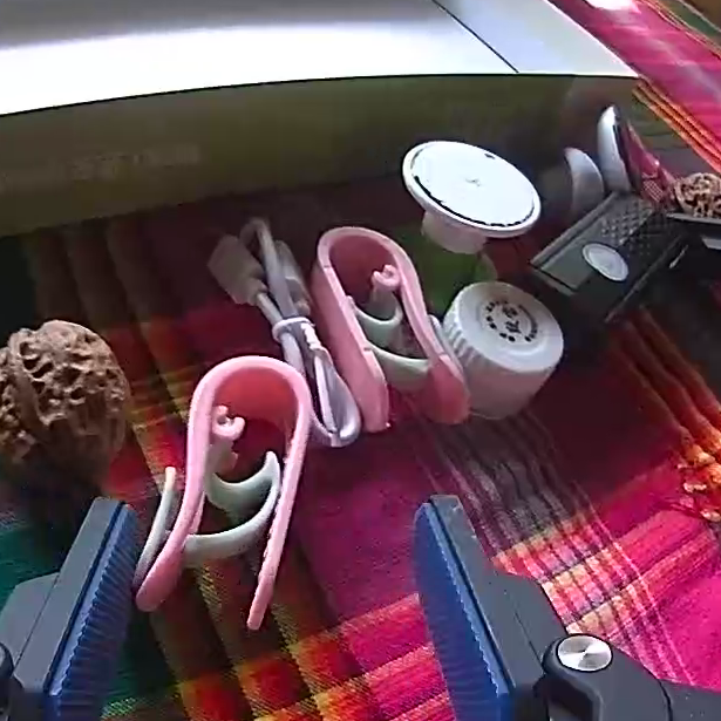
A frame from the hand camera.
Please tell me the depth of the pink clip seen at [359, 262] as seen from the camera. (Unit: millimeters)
approximately 161 mm
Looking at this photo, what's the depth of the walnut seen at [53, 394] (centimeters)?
approximately 12.2 cm
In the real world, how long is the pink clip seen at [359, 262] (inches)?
approximately 1.6 in
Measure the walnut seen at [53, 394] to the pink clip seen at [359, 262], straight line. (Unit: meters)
approximately 0.074 m
